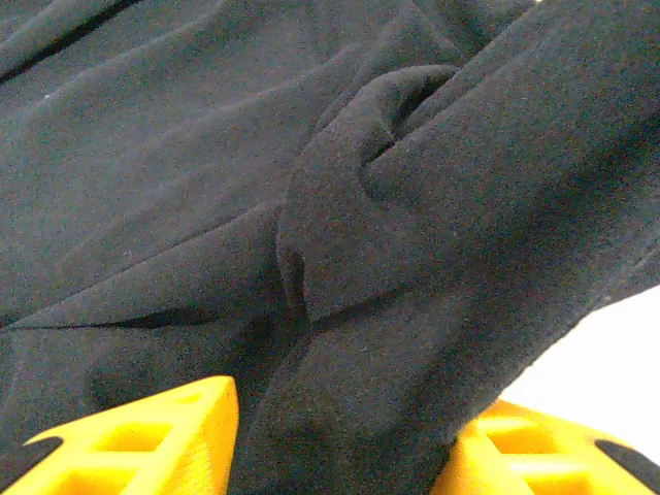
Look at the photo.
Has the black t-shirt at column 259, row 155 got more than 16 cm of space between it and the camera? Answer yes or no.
Yes.
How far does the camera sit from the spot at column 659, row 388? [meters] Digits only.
0.158
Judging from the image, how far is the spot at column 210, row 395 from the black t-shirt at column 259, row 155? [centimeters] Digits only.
15.1
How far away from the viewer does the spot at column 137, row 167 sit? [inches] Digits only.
8.2
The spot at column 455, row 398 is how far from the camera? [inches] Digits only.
2.7
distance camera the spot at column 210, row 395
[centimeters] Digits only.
8.0
